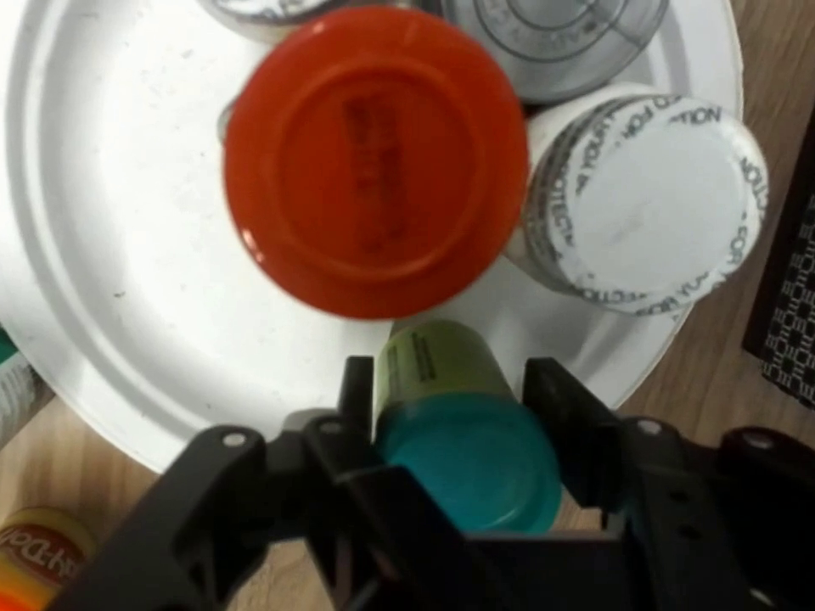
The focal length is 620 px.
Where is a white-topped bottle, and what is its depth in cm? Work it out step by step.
Location: (650, 208)
Opposite edges: (620, 311), (662, 92)
Size in pixels = sqrt((662 - 620)^2 + (311 - 92)^2) = 223 px
Actual size: about 3.9 cm
Distance from the camera = focal length * actual size / size in pixels = 620 * 3.9 / 223 = 10.8 cm
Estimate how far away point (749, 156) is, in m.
0.11
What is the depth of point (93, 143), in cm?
18.5
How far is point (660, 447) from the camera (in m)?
0.12
